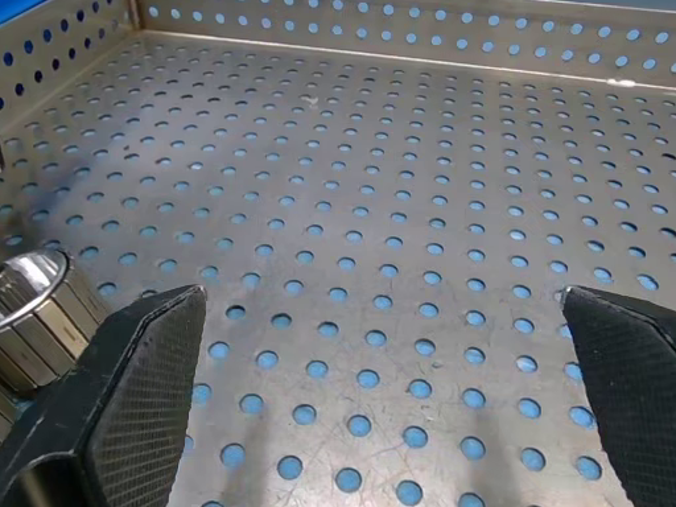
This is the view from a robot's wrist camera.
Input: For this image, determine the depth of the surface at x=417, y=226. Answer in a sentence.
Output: In camera coordinates, the surface at x=417, y=226 has a depth of 197 mm.
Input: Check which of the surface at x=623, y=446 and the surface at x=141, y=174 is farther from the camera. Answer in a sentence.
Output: Out of the surface at x=623, y=446 and the surface at x=141, y=174, the one further from the camera is the surface at x=141, y=174.
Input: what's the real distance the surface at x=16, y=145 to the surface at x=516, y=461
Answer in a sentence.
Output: In the real scene, the surface at x=16, y=145 and the surface at x=516, y=461 are separated by 237 mm, point to point.
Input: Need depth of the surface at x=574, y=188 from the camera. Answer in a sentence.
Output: In camera coordinates, the surface at x=574, y=188 has a depth of 218 mm.
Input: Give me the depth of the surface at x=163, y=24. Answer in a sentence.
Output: The range from the camera to the surface at x=163, y=24 is 325 mm.
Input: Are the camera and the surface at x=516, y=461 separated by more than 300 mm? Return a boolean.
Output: False
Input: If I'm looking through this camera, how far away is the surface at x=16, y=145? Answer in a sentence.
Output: The depth of the surface at x=16, y=145 is 230 mm.
